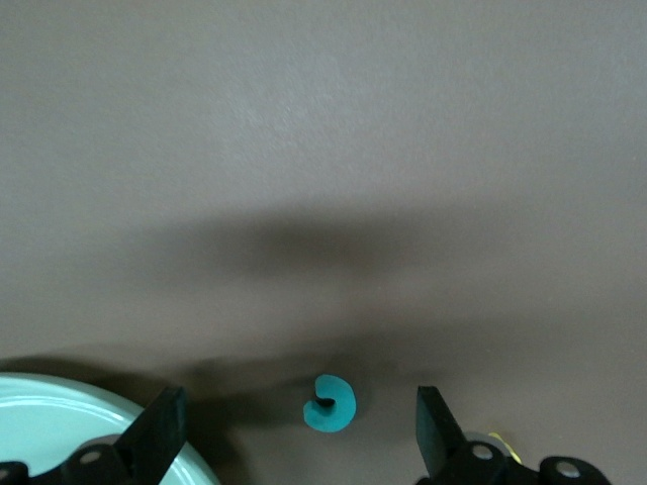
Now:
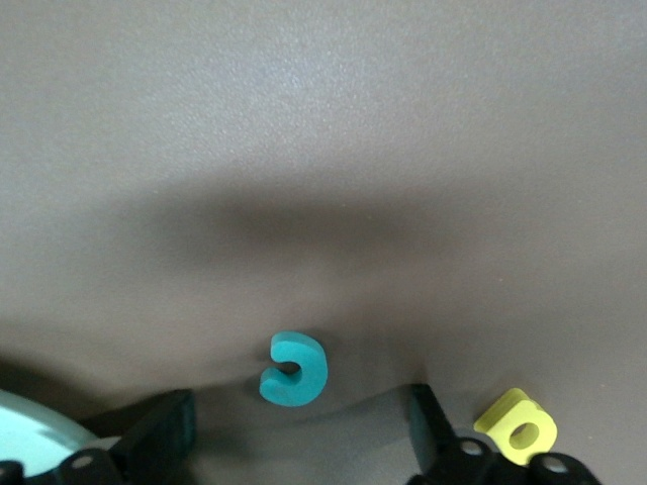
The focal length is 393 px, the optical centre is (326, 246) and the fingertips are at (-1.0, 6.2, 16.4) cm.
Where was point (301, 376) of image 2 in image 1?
[335, 408]
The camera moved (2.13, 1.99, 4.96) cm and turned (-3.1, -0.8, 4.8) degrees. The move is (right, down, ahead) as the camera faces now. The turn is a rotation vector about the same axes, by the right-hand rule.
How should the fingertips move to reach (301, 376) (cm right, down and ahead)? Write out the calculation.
In image 1: (335, 408)
Lens distortion: small
Corrected for the turn = (335, 408) rotated by (3.1, 0.8, -4.8) degrees = (353, 382)
Shift in x = 353 - 301 = 52 px
Pixels from centre = 353 - 326 = 27 px
Depth = (focal length · move right - pixels from centre · move ahead) / shift = (393 · 2.13 - 27 · 4.96) / 52 = (837.09 - 133.92) / 52 = 703.17 / 52 = 13.5 cm
Right of the camera = (x - centre x) · depth / focal length = (301 - 326) · 13.5 / 393 = -0.9 cm
Down from the camera = (y - centre y) · depth / focal length = (376 - 246) · 13.5 / 393 = 4.5 cm
From the fingertips = (right, down, depth) - fingertips = (-0.9, 4.5, 13.5) - (-1.0, 6.2, 16.4) = (0.1, -1.7, -2.9) cm
Would closing now pinch that exact spot? no
